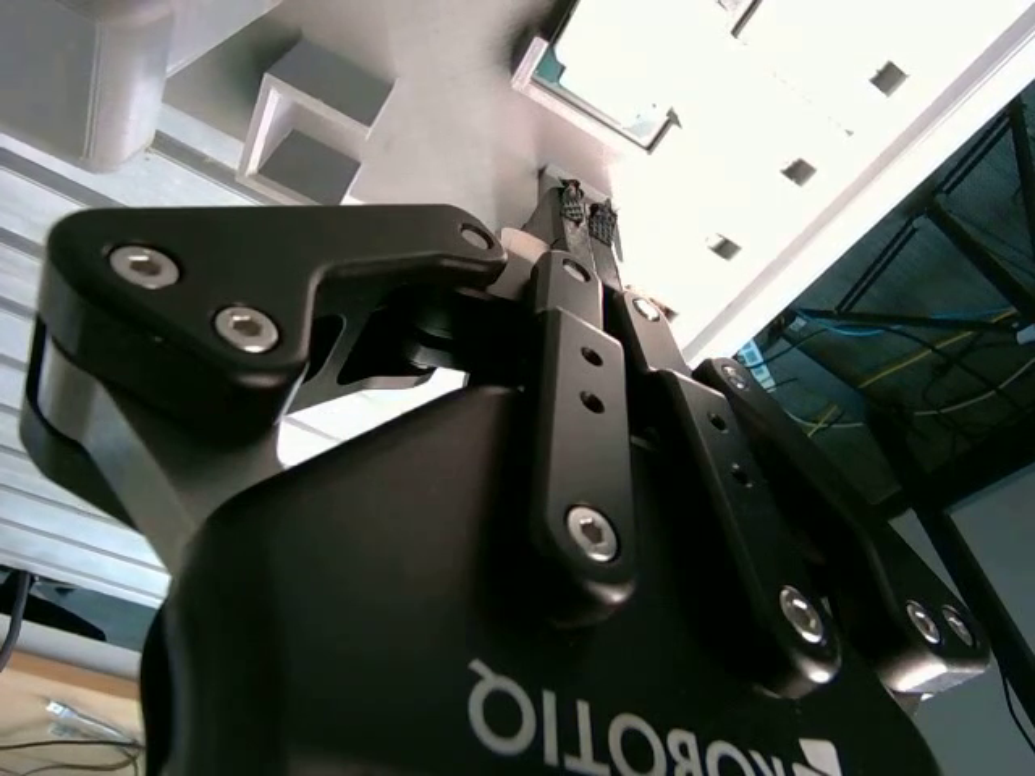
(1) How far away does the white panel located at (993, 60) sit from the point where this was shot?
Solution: approx. 21.5 cm
